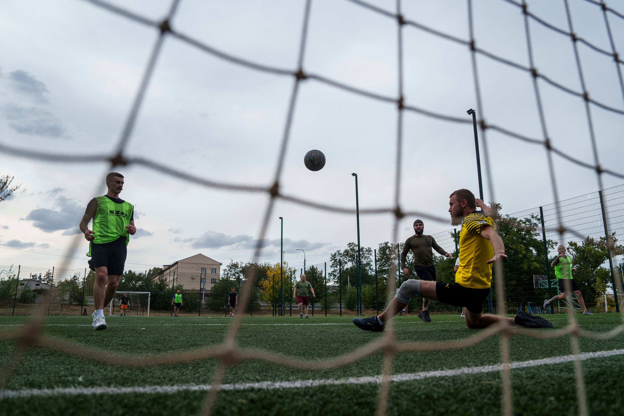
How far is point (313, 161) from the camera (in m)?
5.020
